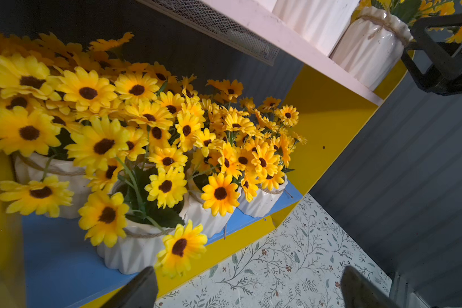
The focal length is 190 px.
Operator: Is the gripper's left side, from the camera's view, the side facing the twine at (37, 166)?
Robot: yes
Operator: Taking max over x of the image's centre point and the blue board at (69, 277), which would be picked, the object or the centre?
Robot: the centre
